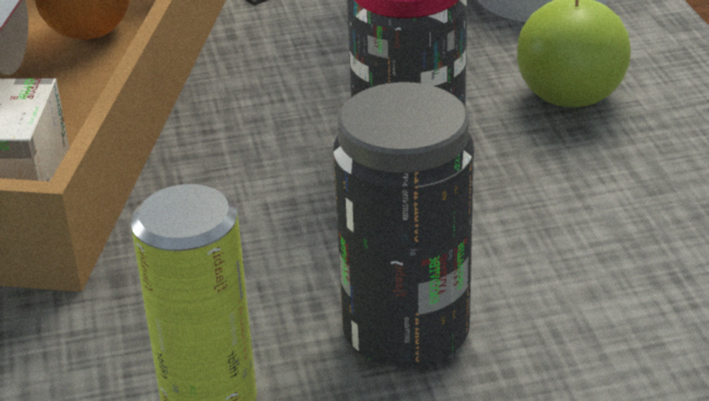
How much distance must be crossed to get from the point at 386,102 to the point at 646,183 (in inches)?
10.46

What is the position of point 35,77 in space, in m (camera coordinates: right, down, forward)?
(-0.249, -0.096, 1.026)

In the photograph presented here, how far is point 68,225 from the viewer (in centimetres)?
78.7

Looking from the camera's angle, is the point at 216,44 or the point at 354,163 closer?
the point at 354,163

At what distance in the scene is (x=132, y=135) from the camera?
89.7 cm

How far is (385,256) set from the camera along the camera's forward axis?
0.699m

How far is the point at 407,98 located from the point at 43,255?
0.257 m

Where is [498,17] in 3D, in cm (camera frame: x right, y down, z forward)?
(11.9, -15.1, 108.5)

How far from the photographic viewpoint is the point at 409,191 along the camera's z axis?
67.2cm

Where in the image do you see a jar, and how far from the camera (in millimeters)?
(405, 222), 684 millimeters

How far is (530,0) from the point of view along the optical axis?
1065 mm

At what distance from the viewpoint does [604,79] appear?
3.054 feet

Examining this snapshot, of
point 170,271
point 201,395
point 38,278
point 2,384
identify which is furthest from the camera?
point 38,278

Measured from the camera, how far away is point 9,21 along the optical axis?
0.969 meters

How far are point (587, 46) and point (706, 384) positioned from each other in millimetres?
283

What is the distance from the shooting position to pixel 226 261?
65.4 cm

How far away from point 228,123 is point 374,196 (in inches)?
12.31

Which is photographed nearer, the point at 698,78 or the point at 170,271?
the point at 170,271
